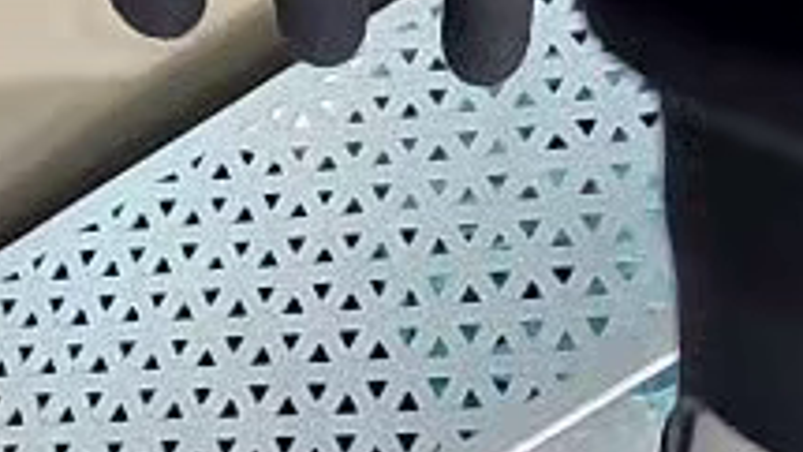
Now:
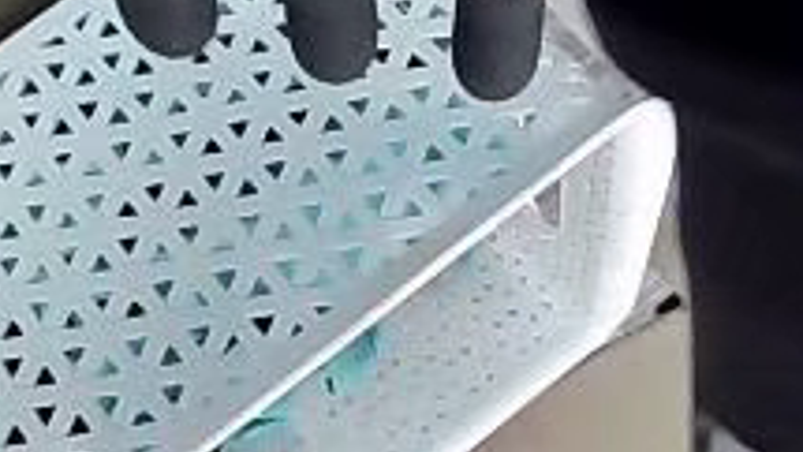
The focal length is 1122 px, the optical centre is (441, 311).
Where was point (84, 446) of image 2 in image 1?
[411, 420]
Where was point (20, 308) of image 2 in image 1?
[358, 279]
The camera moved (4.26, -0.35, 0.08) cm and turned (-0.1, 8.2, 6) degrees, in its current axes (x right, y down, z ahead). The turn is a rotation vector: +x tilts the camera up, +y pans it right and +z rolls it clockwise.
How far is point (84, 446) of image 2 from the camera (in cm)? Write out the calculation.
Same point in image 1: (411, 420)
Lens distortion: small
Corrected for the turn = (411, 420) rotated by (0.1, -8.2, -6) degrees = (261, 431)
Disparity in x = 261 - 84 = 177 px
Pixels from centre = 261 - 441 = -180 px
Depth = (focal length * move right - pixels from centre * move ahead) / disparity = (1122 * 4.26 - (-180) * 0.08) / 177 = (4779.72 - (-14.4)) / 177 = 4794.12 / 177 = 27.1 cm
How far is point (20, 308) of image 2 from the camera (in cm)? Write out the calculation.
Same point in image 1: (358, 279)
Lens distortion: small
Corrected for the turn = (358, 279) rotated by (0.1, -8.2, -6) degrees = (191, 294)
Disparity in x = 191 - 20 = 171 px
Pixels from centre = 191 - 441 = -250 px
Depth = (focal length * move right - pixels from centre * move ahead) / disparity = (1122 * 4.26 - (-250) * 0.08) / 171 = (4779.72 - (-20)) / 171 = 4799.72 / 171 = 28.1 cm
